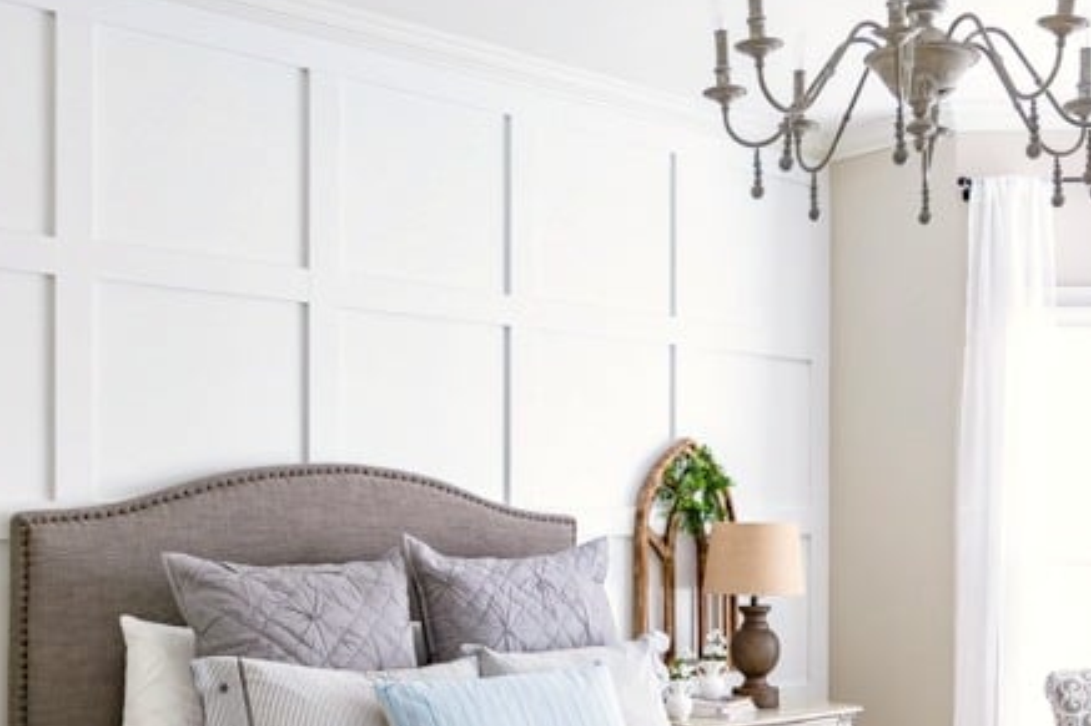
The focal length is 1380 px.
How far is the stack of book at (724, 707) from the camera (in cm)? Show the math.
Edges: (691, 707), (758, 709)
Actual size ≈ 22.3 cm
Apparent size = √((758 − 691)² + (709 − 707)²) = 67 px
Distance = focal length × actual size / apparent size = 1380 × 22.3 / 67 = 459.3 cm
